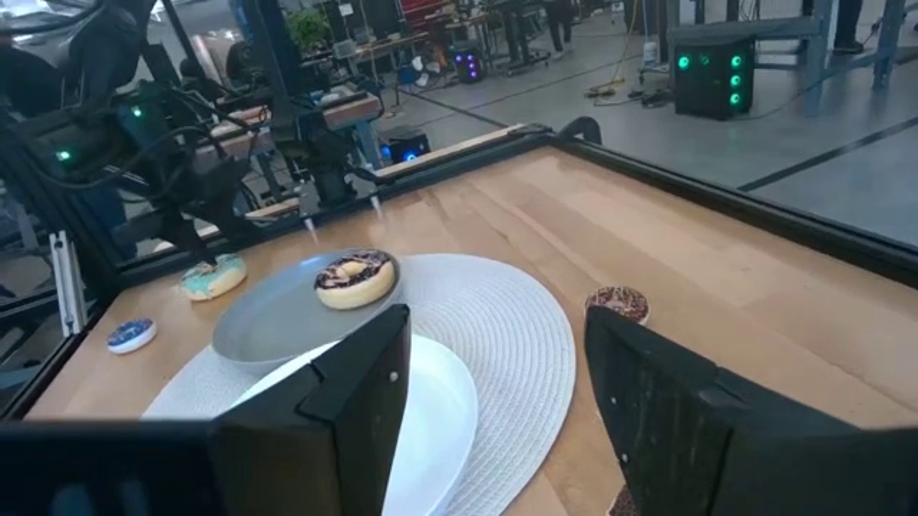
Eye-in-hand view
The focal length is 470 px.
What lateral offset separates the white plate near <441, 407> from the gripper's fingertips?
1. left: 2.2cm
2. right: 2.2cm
1.
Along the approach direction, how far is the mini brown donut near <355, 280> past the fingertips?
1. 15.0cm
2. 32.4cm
2.
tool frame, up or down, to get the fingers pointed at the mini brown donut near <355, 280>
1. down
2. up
1.
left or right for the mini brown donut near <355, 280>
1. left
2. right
1.
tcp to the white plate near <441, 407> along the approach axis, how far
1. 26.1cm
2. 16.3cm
2.
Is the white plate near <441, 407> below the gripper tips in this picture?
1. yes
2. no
1.
